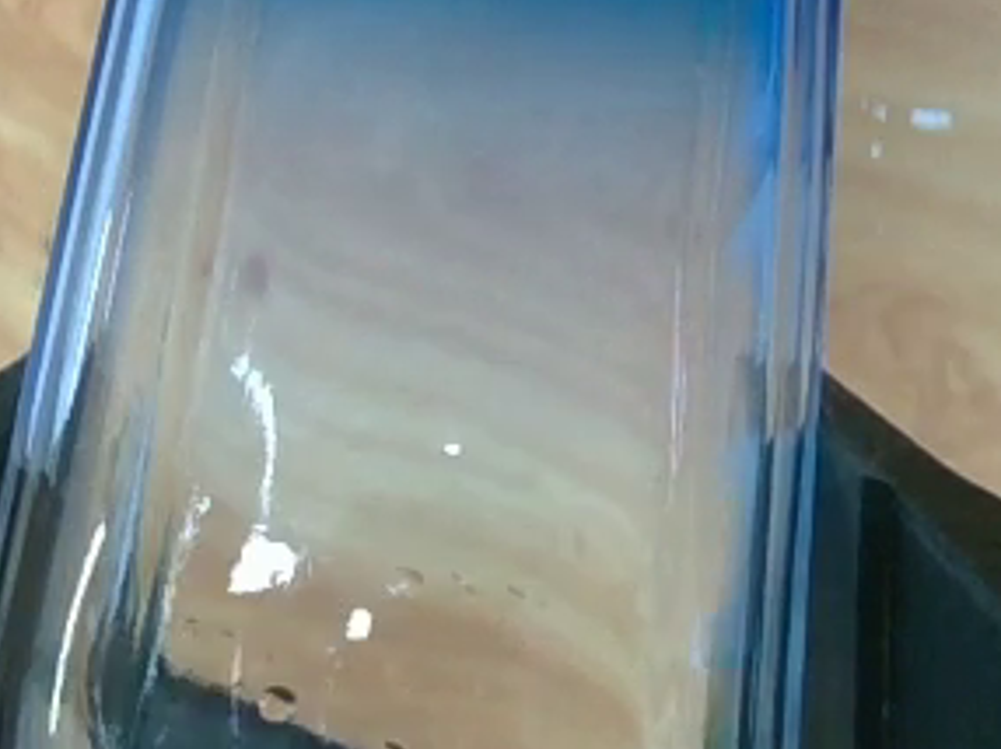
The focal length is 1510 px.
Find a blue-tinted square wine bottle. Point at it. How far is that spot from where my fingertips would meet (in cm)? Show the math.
Where the fingertips would meet: pixel (418, 382), depth ≈ 14.9 cm
Blue-tinted square wine bottle: pixel (495, 159), depth ≈ 11.5 cm
Forward = object depth - fingertip depth = 11.5 - 14.9 = -3.4 cm
Right of the fingertips ≈ 0.7 cm
Down from the fingertips ≈ -2.1 cm
Distance = √(forward² + right² + down²) = √((-3.4)² + 0.7² + (-2.1)²) = 4.1 cm
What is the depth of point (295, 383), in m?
0.110
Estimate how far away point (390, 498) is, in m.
0.108
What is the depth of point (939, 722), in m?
0.084
